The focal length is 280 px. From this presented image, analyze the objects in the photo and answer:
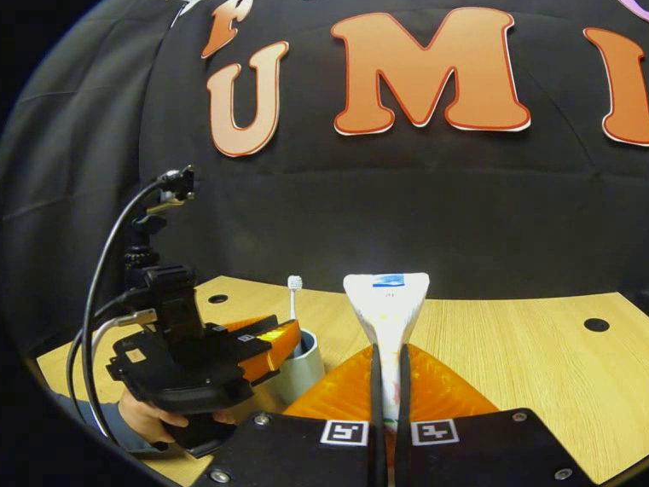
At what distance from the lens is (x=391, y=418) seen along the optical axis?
0.261 feet

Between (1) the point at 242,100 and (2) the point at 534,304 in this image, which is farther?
(1) the point at 242,100

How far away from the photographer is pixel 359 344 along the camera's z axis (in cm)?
41.9

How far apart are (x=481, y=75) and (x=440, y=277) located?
45.5 centimetres

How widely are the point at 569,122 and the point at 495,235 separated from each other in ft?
0.931

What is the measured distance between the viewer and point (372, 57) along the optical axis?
403 millimetres

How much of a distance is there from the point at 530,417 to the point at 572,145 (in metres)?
0.493

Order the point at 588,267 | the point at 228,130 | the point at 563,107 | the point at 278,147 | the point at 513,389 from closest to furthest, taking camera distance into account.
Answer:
the point at 513,389
the point at 563,107
the point at 588,267
the point at 278,147
the point at 228,130

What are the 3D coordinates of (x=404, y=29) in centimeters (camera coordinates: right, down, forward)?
(11.9, -46.2, 34.8)

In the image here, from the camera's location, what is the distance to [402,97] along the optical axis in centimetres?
41.0

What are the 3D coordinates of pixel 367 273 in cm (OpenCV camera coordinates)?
(9.4, 7.5, 59.3)

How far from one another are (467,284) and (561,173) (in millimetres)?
313

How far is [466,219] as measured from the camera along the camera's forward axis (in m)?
0.444

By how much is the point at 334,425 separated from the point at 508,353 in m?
0.386

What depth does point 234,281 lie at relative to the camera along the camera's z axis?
2.532 feet

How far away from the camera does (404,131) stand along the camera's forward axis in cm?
43.6

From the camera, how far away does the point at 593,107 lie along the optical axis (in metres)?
0.231

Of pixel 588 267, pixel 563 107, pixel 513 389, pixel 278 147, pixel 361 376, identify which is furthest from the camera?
pixel 278 147

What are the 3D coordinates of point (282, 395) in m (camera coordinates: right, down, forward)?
(-0.060, 0.198, 0.271)

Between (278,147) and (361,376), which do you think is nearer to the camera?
(361,376)

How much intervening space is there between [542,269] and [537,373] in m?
0.260

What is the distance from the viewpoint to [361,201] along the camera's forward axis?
0.533 metres
